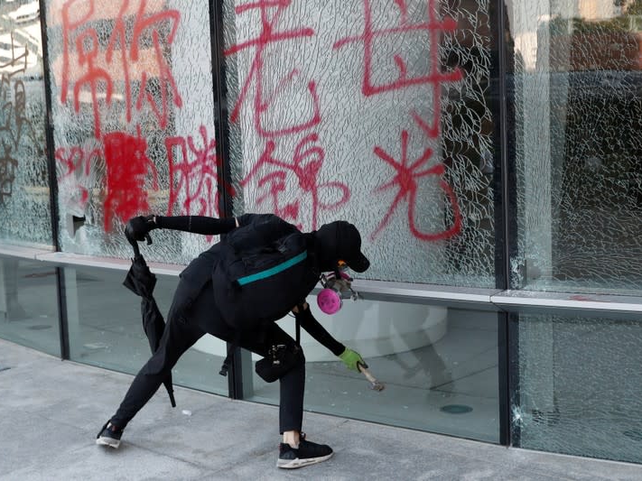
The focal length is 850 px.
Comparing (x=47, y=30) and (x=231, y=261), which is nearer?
(x=231, y=261)

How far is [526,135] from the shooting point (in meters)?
4.12

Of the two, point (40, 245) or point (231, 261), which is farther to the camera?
point (40, 245)

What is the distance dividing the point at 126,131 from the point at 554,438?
357cm

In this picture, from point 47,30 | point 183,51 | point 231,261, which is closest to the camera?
point 231,261

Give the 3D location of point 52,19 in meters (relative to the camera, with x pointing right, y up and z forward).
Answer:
(-2.05, 1.69, 6.52)

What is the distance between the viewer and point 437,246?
446cm

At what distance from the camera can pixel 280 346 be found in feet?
13.7

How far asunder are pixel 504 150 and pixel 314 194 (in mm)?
1214

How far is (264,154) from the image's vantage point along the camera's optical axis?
514 centimetres

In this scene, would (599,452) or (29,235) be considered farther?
(29,235)

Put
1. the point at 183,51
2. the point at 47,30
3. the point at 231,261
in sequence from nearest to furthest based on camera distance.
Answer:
the point at 231,261, the point at 183,51, the point at 47,30

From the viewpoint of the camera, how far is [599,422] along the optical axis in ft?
13.3

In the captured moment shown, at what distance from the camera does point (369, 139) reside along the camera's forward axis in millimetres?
4652

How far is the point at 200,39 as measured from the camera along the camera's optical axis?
212 inches

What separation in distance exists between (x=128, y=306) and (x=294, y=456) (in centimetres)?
253

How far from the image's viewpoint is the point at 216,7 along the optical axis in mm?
5211

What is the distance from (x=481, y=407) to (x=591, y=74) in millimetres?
1753

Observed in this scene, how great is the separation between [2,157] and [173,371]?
2.84m

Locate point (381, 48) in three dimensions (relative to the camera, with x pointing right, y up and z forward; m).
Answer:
(0.32, 1.03, 4.54)

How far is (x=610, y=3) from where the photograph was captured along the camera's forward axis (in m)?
3.87

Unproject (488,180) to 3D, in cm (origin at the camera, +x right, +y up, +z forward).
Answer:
(83, 30, 423)

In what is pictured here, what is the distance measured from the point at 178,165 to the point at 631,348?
10.2 ft
